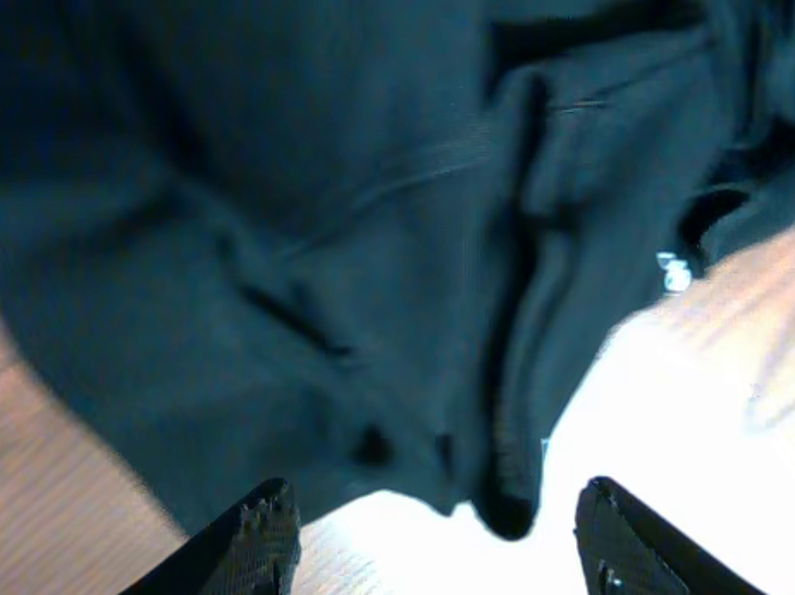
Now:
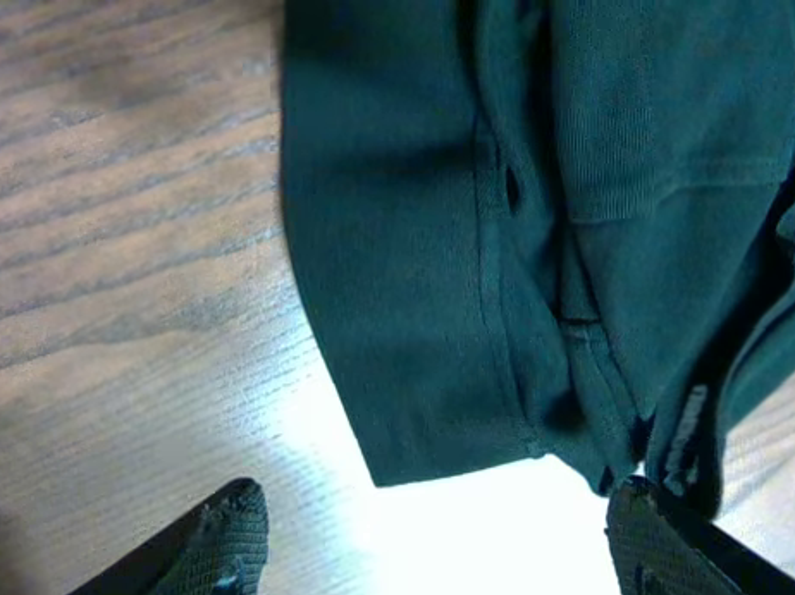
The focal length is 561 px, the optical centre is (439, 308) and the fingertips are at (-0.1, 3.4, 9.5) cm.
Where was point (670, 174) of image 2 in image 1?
[356, 183]
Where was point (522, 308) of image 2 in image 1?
[283, 349]
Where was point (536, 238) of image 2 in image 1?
[269, 275]
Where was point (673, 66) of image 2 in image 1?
[303, 71]
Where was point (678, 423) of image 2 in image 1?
[495, 428]
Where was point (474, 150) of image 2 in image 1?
[171, 204]
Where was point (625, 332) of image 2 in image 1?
[377, 354]
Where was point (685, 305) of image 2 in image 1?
[432, 311]
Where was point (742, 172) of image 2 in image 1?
[436, 162]
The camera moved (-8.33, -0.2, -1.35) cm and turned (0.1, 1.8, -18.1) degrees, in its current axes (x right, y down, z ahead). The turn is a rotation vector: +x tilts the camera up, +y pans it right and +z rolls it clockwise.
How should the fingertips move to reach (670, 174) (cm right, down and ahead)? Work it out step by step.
Same point in image 1: (356, 183)
Lens distortion: small
Without the rotation = (356, 183) rotated by (-0.1, -1.8, 18.1) degrees = (381, 161)
Shift in x = 381 − 670 = -289 px
Pixels from centre = 381 − 439 = -58 px
Depth = (focal length × move right − pixels from centre × move ahead) / shift = (561 × (-8.33) − (-58) × (-1.35)) / (-289) = (-4673.13 − 78.3) / (-289) = -4751.43 / (-289) = 16.4 cm
Right of the camera = (x − centre x) × depth / focal length = (670 − 439) × 16.4 / 561 = 6.8 cm
Down from the camera = (y − centre y) × depth / focal length = (174 − 308) × 16.4 / 561 = -3.9 cm
From the fingertips = (right, down, depth) − fingertips = (6.8, -3.9, 16.4) − (-0.1, 3.4, 9.5) = (6.9, -7.3, 6.9) cm
Would closing now pinch that exact spot? no
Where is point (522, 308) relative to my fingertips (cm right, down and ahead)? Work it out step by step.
Same point in image 1: (283, 349)
Lens distortion: small
Without the rotation = (283, 349) rotated by (-0.1, -1.8, 18.1) degrees = (259, 297)
Shift in x = 259 − 522 = -263 px
Pixels from centre = 259 − 439 = -180 px
Depth = (focal length × move right − pixels from centre × move ahead) / shift = (561 × (-8.33) − (-180) × (-1.35)) / (-263) = (-4673.13 − 243) / (-263) = -4916.13 / (-263) = 18.7 cm
Right of the camera = (x − centre x) × depth / focal length = (522 − 439) × 18.7 / 561 = 2.8 cm
Down from the camera = (y − centre y) × depth / focal length = (308 − 308) × 18.7 / 561 = 0.0 cm
From the fingertips = (right, down, depth) − fingertips = (2.8, 0.0, 18.7) − (-0.1, 3.4, 9.5) = (2.9, -3.4, 9.2) cm
Would closing now pinch that exact spot? no
